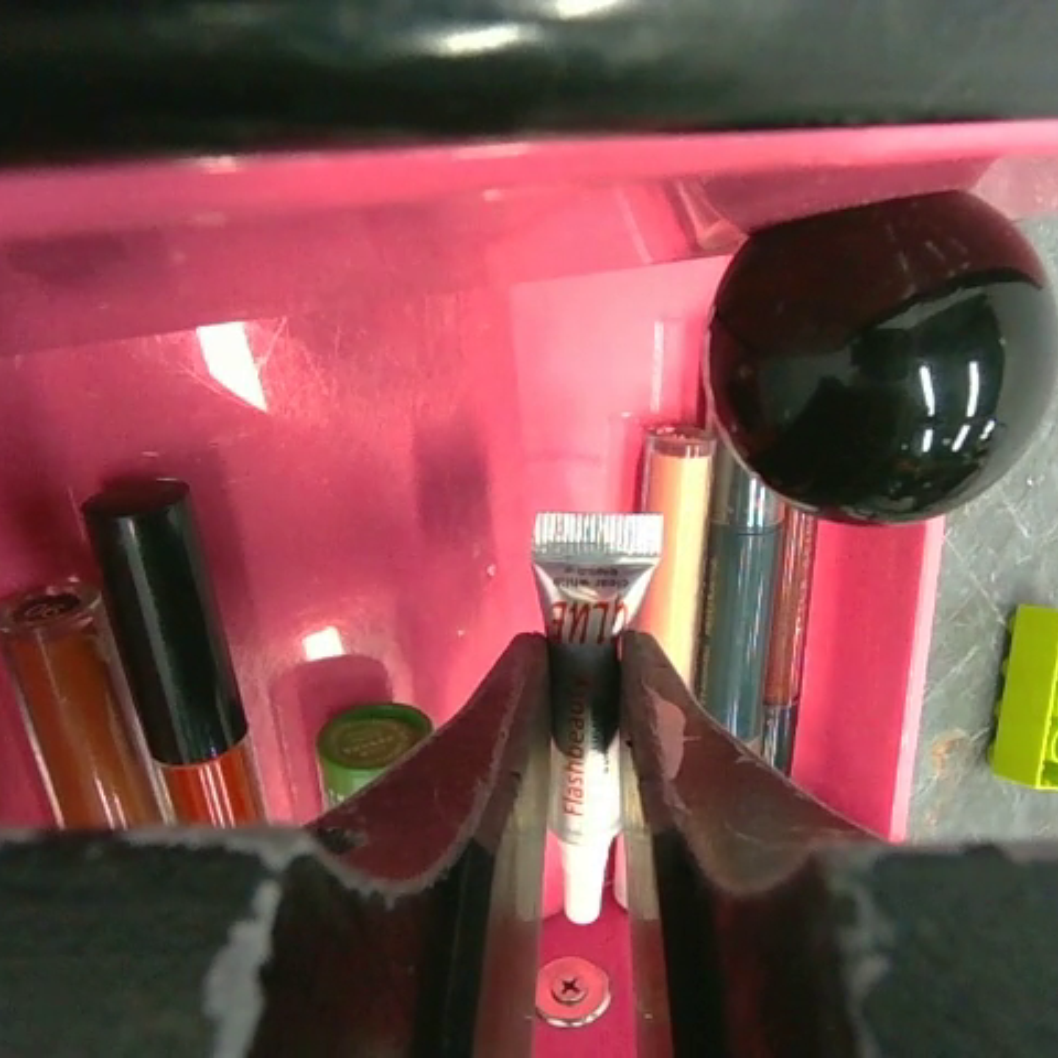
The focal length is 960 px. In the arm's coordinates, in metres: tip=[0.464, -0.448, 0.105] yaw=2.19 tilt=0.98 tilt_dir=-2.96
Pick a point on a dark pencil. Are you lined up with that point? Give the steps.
Dark pencil: pixel (737, 618)
Going straight down, the gripper lands at: (384, 604)
Gap right in the picture ≈ 0.047 m
Gap up in the picture ≈ 0.000 m
Picture right, in the arm's axes = (cos(yaw), sin(yaw)) = (cos(2.19), sin(2.19)) = (-0.580, 0.814)
Picture up, in the arm's axes = (-sin(yaw), cos(yaw)) = (-0.814, -0.580)
Move = gap right × picture right + gap up × picture up = 0.047 × (-0.580, 0.814) + 0.000 × (-0.814, -0.580) = (-0.027, 0.038) m
Goal = tip + move = (0.464, -0.448) + (-0.027, 0.038) = (0.437, -0.410) m
Distance to move = √((-0.027)² + 0.038²) = 0.047 m
Lined up (within 0.02 m)? 0.047 ≥ 0.02, so no
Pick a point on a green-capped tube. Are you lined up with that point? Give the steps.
Green-capped tube: pixel (369, 746)
Going straight down, the gripper lands at: (384, 604)
Gap right in the picture ≈ -0.027 m
Gap up in the picture ≈ -0.016 m
Picture right, in the arm's axes = (cos(yaw), sin(yaw)) = (cos(2.19), sin(2.19)) = (-0.580, 0.814)
Picture up, in the arm's axes = (-sin(yaw), cos(yaw)) = (-0.814, -0.580)
Move = gap right × picture right + gap up × picture up = -0.027 × (-0.580, 0.814) + (-0.016) × (-0.814, -0.580) = (0.029, -0.013) m
Goal = tip + move = (0.464, -0.448) + (0.029, -0.013) = (0.493, -0.461) m
Distance to move = √(0.029² + (-0.013)²) = 0.032 m
Lined up (within 0.02 m)? 0.032 ≥ 0.02, so no
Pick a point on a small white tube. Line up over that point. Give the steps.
Small white tube: pixel (596, 569)
Going straight down, the gripper lands at: (384, 604)
Gap right in the picture ≈ -0.013 m (measured in the arm's xy plane; from this camera angle, the point appears right of the landing spot)
Gap up in the picture ≈ 0.014 m
Picture right, in the arm's axes = (cos(yaw), sin(yaw)) = (cos(2.19), sin(2.19)) = (-0.580, 0.814)
Picture up, in the arm's axes = (-sin(yaw), cos(yaw)) = (-0.814, -0.580)
Move = gap right × picture right + gap up × picture up = -0.013 × (-0.580, 0.814) + 0.014 × (-0.814, -0.580) = (-0.004, -0.019) m
Goal = tip + move = (0.464, -0.448) + (-0.004, -0.019) = (0.460, -0.467) m
Distance to move = √((-0.004)² + (-0.019)²) = 0.019 m
Already lined up (within 0.02 m)? 0.019 < 0.02, so yes
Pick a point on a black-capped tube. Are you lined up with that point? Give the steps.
Black-capped tube: pixel (164, 629)
Going straight down, the gripper lands at: (384, 604)
Gap right in the picture ≈ -0.058 m
Gap up in the picture ≈ 0.006 m (measured in the arm's xy plane; from this camera angle, the point appears below the landing spot)
Picture right, in the arm's axes = (cos(yaw), sin(yaw)) = (cos(2.19), sin(2.19)) = (-0.580, 0.814)
Picture up, in the arm's axes = (-sin(yaw), cos(yaw)) = (-0.814, -0.580)
Move = gap right × picture right + gap up × picture up = -0.058 × (-0.580, 0.814) + 0.006 × (-0.814, -0.580) = (0.029, -0.051) m
Goal = tip + move = (0.464, -0.448) + (0.029, -0.051) = (0.493, -0.499) m
Distance to move = √(0.029² + (-0.051)²) = 0.059 m
Lined up (within 0.02 m)? 0.059 ≥ 0.02, so no
